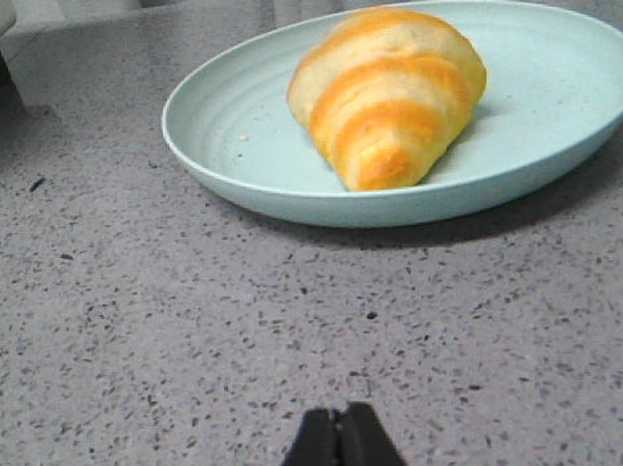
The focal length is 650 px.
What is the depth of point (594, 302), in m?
0.19
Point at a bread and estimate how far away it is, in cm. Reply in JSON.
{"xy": [385, 93], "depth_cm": 24.3}
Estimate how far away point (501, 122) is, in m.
0.28
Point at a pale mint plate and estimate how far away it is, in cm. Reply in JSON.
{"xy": [565, 70], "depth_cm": 30.4}
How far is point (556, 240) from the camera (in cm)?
21.8
